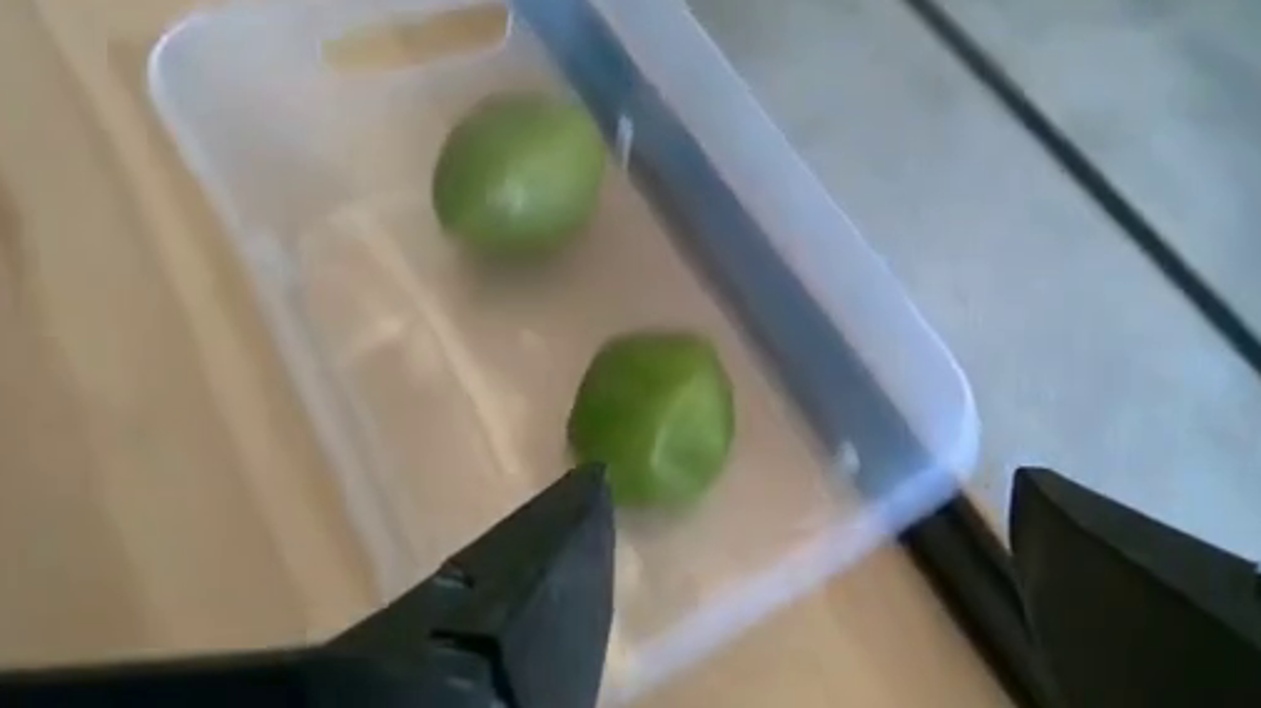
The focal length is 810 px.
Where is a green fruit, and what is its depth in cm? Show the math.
Position in the image: (654, 405)
Endpoints: (651, 332), (651, 504)
Size in pixels = 504 - 332 = 172 px
Physical size: about 4.9 cm
Depth = focal length * physical size / size in pixels = 810 * 4.9 / 172 = 23.1 cm
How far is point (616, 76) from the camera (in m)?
0.275
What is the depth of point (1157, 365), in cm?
135.2
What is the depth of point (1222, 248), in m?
1.498
